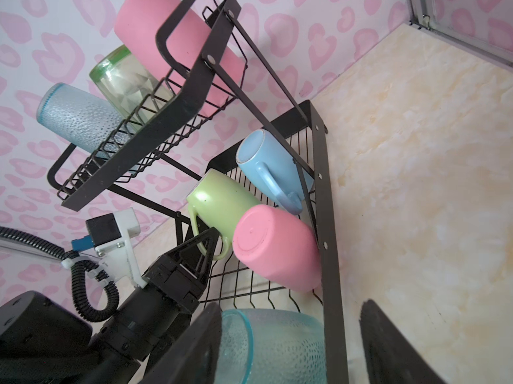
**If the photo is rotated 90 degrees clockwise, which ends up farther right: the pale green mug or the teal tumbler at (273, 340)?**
The pale green mug

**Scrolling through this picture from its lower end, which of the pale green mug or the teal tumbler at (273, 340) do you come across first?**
The teal tumbler

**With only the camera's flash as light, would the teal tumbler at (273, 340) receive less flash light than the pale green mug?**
No

